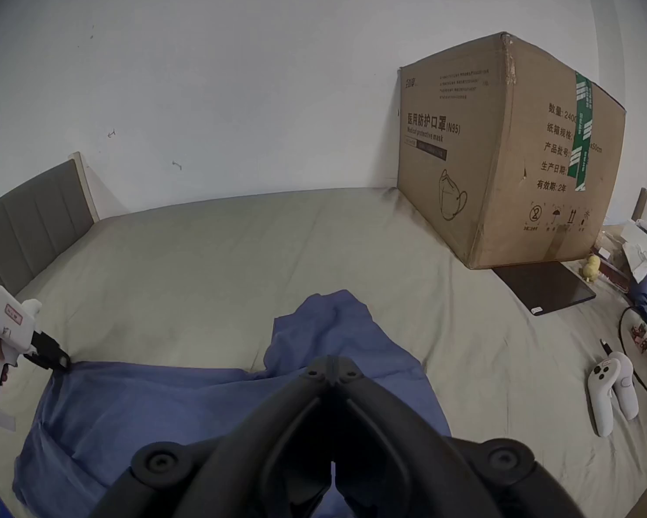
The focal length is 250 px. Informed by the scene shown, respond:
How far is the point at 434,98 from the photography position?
0.544 meters

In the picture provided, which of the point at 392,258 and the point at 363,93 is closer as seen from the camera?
the point at 392,258

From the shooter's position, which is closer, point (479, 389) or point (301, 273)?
point (479, 389)

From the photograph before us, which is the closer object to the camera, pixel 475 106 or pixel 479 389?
pixel 479 389

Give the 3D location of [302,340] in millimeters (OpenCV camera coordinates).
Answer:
(-31, 119, 350)

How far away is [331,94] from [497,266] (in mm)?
791

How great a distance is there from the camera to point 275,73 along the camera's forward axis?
73.2 centimetres

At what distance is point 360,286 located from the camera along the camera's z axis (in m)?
0.452

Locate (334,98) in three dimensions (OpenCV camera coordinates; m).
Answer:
(0.038, -0.594, 0.799)

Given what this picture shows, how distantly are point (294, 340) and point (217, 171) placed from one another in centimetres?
83.3

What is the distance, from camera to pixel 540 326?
324 mm

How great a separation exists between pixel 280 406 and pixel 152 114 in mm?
1158

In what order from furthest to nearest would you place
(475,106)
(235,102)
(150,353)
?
(235,102), (475,106), (150,353)

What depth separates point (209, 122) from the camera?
0.807 metres

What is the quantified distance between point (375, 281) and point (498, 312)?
24.2 centimetres

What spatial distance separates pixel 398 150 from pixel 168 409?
3.457 feet

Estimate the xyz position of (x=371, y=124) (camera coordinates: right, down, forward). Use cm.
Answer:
(18.4, -51.9, 85.8)

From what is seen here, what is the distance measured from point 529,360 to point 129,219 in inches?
52.56

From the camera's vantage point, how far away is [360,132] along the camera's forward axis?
34.49 inches

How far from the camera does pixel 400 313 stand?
1.278 ft

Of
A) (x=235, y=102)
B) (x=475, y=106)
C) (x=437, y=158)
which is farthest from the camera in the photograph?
(x=235, y=102)

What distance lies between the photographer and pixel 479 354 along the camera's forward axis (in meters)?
0.304

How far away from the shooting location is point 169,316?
1.292 ft
